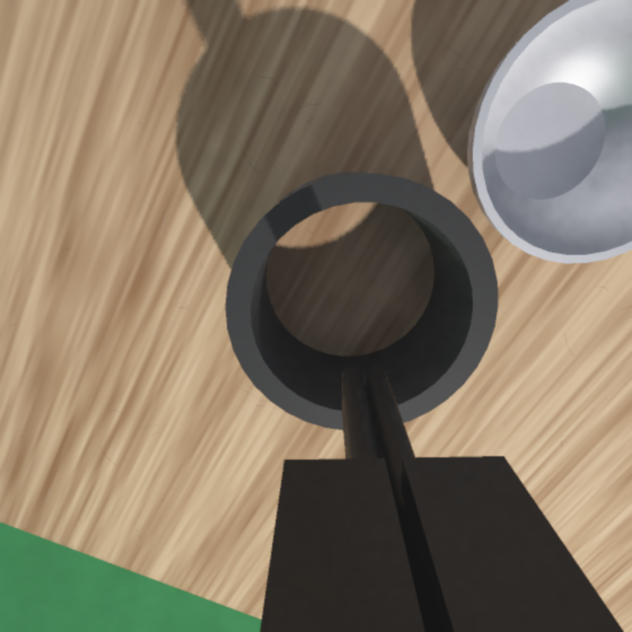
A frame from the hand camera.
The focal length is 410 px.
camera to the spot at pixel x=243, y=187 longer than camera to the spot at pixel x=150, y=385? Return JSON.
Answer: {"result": false}
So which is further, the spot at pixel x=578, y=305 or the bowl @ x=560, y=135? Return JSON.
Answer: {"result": "spot at pixel x=578, y=305"}
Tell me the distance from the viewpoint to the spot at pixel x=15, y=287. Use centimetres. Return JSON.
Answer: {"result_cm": 19}
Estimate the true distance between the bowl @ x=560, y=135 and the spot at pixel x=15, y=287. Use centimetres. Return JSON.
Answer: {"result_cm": 24}
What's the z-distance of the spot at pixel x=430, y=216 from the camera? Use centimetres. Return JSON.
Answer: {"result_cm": 13}
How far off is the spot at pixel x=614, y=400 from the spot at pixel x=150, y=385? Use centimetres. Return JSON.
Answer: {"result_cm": 23}
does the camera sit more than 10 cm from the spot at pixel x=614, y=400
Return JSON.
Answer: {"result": true}
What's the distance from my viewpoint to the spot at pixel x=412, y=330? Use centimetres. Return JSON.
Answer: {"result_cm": 19}
